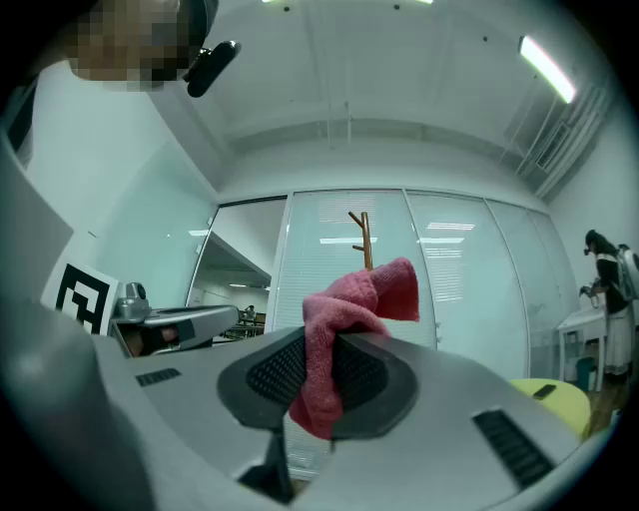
the depth at the spot at pixel x=326, y=160, in metres? No need to be exact. Answer in JSON.
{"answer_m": 1.5}
The spot at pixel x=233, y=146 farther than the spot at pixel x=274, y=294 by, in metres? No need to be exact. Answer in JSON.
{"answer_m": 0.8}
From the spot at pixel x=370, y=180, how far is the spot at pixel x=356, y=249, in metres? No need to be exact. Answer in JSON.
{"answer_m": 1.0}
Which one is closer up, the spot at pixel x=370, y=180 or the spot at pixel x=356, y=249? Answer in JSON.
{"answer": "spot at pixel x=356, y=249"}
distance camera the spot at pixel x=433, y=162
Use metres. No need to be exact. Answer in JSON.
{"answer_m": 1.3}
Camera-to-spot at pixel x=273, y=169 range, in metres? No need to be exact. Answer in JSON.
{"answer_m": 1.5}
